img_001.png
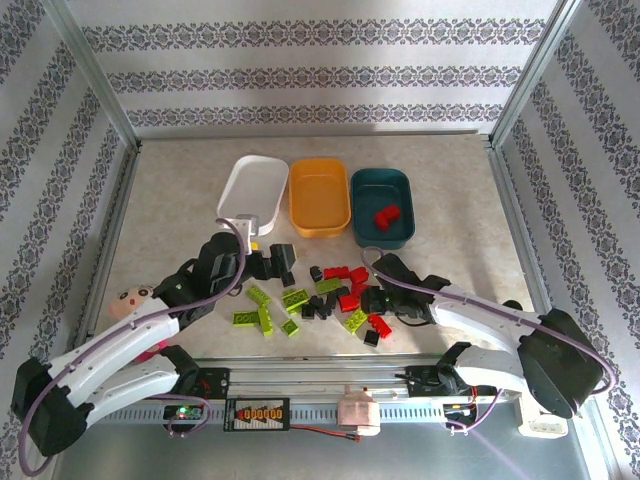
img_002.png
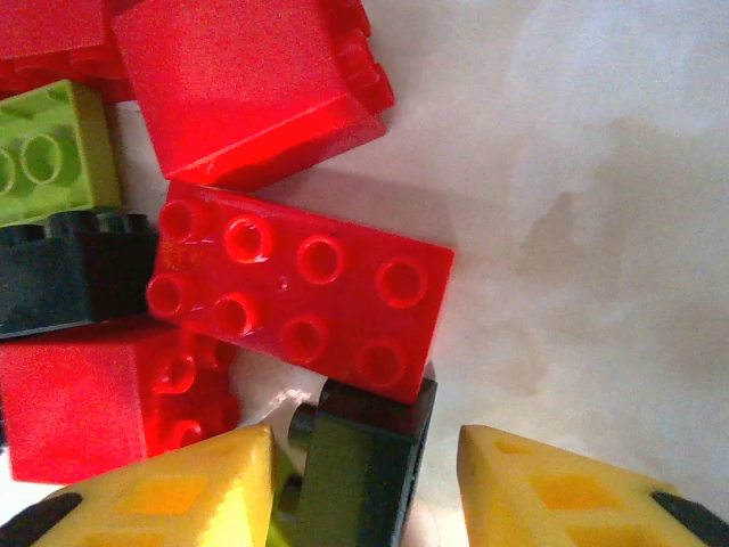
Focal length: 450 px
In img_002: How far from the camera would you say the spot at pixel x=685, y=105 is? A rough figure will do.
87mm

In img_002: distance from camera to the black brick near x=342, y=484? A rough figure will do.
80mm

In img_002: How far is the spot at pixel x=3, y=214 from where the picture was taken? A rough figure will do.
120mm

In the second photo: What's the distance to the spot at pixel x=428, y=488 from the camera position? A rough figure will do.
108mm

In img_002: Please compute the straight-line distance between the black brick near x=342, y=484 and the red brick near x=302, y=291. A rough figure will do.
36mm

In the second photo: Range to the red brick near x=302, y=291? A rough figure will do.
87mm

